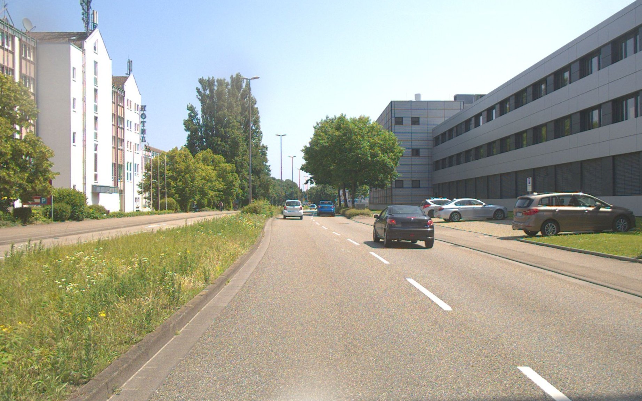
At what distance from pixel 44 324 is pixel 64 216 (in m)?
39.2

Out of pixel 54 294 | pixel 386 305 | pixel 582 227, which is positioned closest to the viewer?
pixel 54 294

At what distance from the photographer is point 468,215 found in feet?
121

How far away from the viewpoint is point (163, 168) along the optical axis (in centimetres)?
7639

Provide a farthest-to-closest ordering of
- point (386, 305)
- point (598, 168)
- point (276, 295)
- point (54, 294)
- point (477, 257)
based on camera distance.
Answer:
point (598, 168) → point (477, 257) → point (276, 295) → point (386, 305) → point (54, 294)

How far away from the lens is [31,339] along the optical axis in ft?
15.1

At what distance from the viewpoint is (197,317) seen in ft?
23.9

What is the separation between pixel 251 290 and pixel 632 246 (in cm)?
1079

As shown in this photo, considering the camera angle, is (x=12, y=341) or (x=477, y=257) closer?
(x=12, y=341)

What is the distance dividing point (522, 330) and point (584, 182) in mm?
33088

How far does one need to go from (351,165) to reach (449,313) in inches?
2169

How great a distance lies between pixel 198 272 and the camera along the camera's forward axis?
979 centimetres

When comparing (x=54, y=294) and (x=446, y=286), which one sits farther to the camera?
(x=446, y=286)

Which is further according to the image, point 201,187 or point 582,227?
point 201,187

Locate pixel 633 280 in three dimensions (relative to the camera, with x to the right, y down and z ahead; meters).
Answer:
(6.00, 1.47, 10.72)

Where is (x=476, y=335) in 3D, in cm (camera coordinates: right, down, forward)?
(185, 153, 666)

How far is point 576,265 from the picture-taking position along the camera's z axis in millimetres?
13195

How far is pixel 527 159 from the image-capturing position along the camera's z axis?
148 feet

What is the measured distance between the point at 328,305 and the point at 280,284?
231 cm

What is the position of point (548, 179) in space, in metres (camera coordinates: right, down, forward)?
(16.93, -1.51, 41.47)

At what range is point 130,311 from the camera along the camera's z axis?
241 inches

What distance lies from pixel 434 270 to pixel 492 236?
38.9ft

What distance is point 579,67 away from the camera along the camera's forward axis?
120 feet
